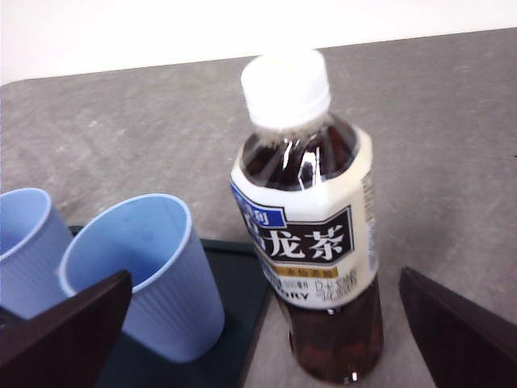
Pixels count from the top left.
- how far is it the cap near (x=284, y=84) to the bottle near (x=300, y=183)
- 3.6 centimeters
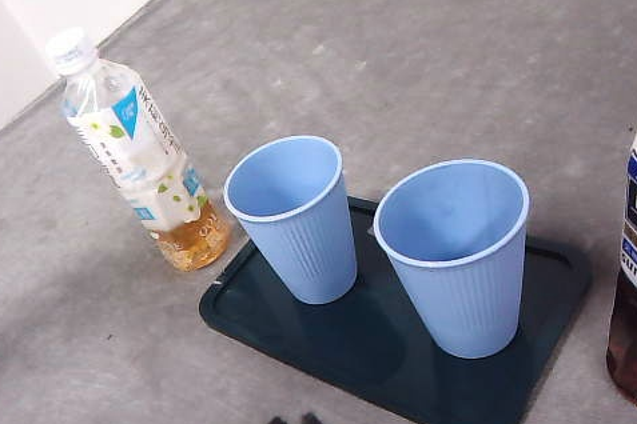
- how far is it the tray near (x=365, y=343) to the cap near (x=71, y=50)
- 28.1 centimeters
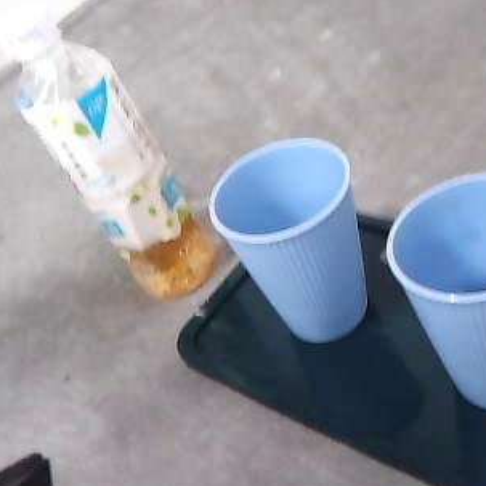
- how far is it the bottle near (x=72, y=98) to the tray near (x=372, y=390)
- 24.4 centimeters
